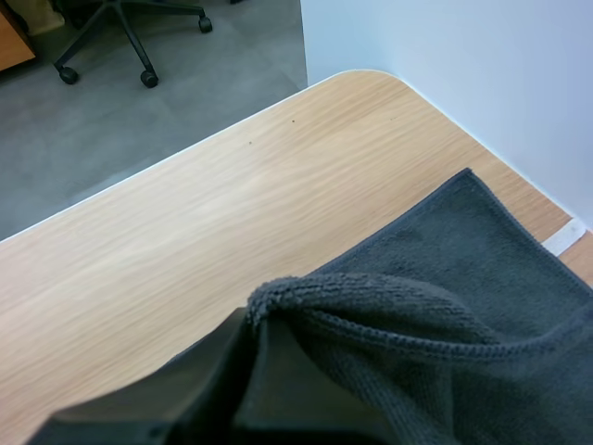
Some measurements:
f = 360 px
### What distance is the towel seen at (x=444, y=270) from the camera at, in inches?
8.7 in

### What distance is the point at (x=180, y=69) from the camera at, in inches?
57.4 in

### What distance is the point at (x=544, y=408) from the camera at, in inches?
7.1 in

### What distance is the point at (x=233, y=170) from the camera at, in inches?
10.8 in

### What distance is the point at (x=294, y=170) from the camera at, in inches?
10.7 in

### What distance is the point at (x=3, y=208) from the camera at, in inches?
46.7 in

